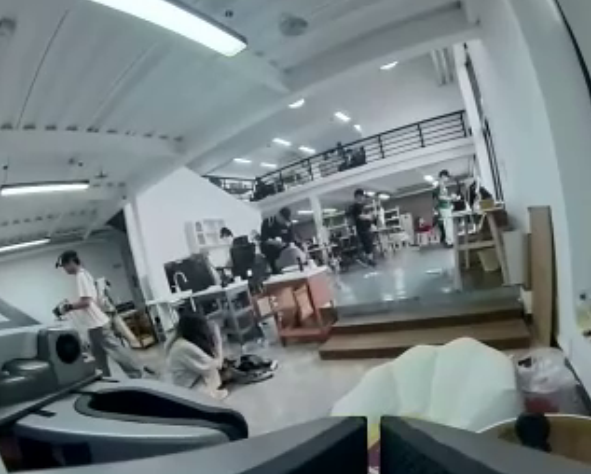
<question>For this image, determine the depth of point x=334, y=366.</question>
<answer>~2.20 metres</answer>
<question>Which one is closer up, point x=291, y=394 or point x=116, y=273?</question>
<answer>point x=291, y=394</answer>
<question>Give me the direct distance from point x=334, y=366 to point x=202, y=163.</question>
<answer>~4.39 metres</answer>
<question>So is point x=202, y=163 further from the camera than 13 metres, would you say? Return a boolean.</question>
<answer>false</answer>
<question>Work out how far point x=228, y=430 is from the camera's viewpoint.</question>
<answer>~0.12 metres</answer>
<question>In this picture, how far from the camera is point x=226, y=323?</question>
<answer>~3.85 metres</answer>
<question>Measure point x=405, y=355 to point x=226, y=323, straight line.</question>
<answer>~3.06 metres</answer>
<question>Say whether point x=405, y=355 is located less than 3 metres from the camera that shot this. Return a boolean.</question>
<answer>true</answer>
